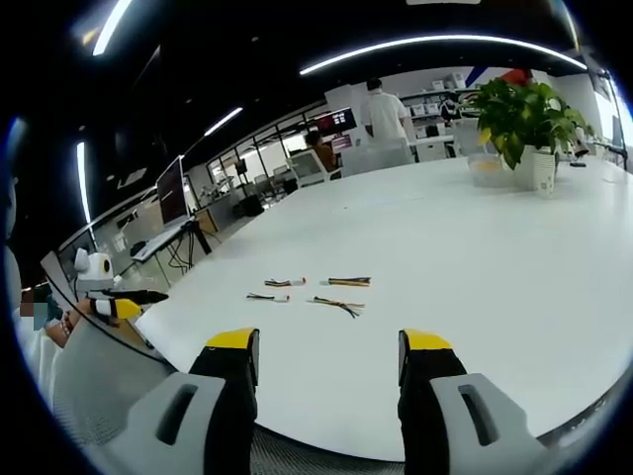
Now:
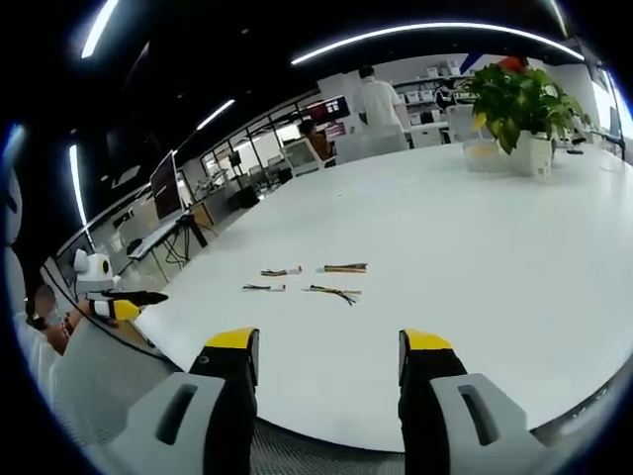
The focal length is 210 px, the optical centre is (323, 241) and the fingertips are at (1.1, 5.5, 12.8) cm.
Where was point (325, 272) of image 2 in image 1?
[329, 285]
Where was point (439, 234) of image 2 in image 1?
[443, 248]
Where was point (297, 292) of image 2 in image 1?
[300, 303]
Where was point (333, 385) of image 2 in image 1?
[334, 394]
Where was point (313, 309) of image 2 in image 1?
[315, 320]
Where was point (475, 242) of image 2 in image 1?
[478, 257]
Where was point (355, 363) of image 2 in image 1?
[356, 373]
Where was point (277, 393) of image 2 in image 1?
[278, 400]
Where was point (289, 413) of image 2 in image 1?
[289, 418]
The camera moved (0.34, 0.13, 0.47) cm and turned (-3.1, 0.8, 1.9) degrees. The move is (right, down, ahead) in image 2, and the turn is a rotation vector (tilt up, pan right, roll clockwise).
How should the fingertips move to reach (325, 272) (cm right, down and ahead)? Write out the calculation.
Same point in image 1: (329, 285)
Lens distortion: small
With the camera's turn undone = (329, 285) rotated by (3.1, -0.8, -1.9) degrees = (327, 273)
Parallax in x = 327 - 325 = 2 px, too small to triangulate
Depth ~ 33.0 cm
Right of the camera = (x - centre x) * depth / focal length = (325 - 323) * 33.0 / 210 = 0.3 cm
Down from the camera = (y - centre y) * depth / focal length = (272 - 241) * 33.0 / 210 = 4.9 cm
Offset = (right, down, depth) - fingertips = (0.3, 4.9, 33.0) - (1.1, 5.5, 12.8) = (-0.8, -0.6, 20.2) cm
Would the fingertips close on that exact spot? no
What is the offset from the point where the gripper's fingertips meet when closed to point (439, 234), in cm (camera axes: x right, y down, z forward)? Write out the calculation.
Same point in image 1: (443, 248)
Lens distortion: too large to triangulate
Depth ~ 30.7 cm
Right of the camera ~ 19.1 cm
Down from the camera ~ -1.2 cm
Offset = (right, down, depth) - fingertips = (19.1, -1.2, 30.7) - (1.1, 5.5, 12.8) = (18.0, -6.7, 17.9) cm
Would the fingertips close on that exact spot? no
